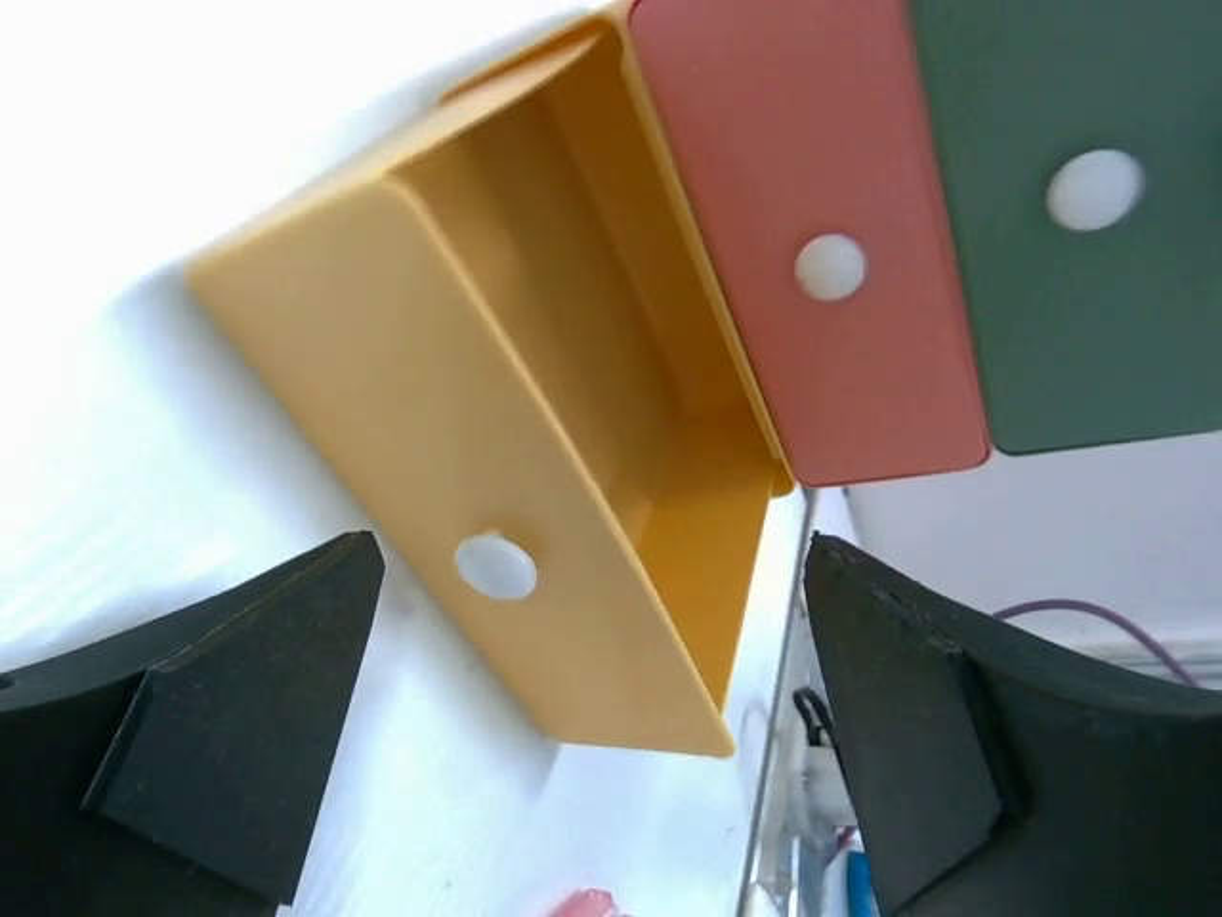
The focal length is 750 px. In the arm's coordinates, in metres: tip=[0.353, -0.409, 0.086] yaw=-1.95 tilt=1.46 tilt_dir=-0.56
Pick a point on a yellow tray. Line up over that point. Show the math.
Yellow tray: at (485, 316)
Where the gripper would land: (325, 611)
Error right in the picture ~ -0.029 m, ignoring height (the point only appears right of the landing spot because of the viewpoint)
Error up in the picture ~ 0.041 m
Picture right, in the arm's axes = (cos(yaw), sin(yaw)) = (cos(-1.95), sin(-1.95)) = (-0.370, -0.929)
Picture up, in the arm's axes = (-sin(yaw), cos(yaw)) = (0.929, -0.370)
Move = error right * picture right + error up * picture up = -0.029 * (-0.370, -0.929) + 0.041 * (0.929, -0.370) = (0.049, 0.012) m
Target = tip + move = (0.353, -0.409) + (0.049, 0.012) = (0.402, -0.397) m
Length of the move = sqrt(0.049**2 + 0.012**2) = 0.050 m
Lined up already (within 0.02 m)? 0.050 >= 0.02, so no
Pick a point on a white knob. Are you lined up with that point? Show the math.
White knob: at (489, 562)
Where the gripper would land: (325, 611)
Error right in the picture ~ 0.023 m
Error up in the picture ~ 0.013 m
Picture right, in the arm's axes = (cos(yaw), sin(yaw)) = (cos(-1.95), sin(-1.95)) = (-0.370, -0.929)
Picture up, in the arm's axes = (-sin(yaw), cos(yaw)) = (0.929, -0.370)
Move = error right * picture right + error up * picture up = 0.023 * (-0.370, -0.929) + 0.013 * (0.929, -0.370) = (0.004, -0.026) m
Target = tip + move = (0.353, -0.409) + (0.004, -0.026) = (0.357, -0.435) m
Length of the move = sqrt(0.004**2 + (-0.026)**2) = 0.026 m
Lined up (within 0.02 m)? 0.026 >= 0.02, so no
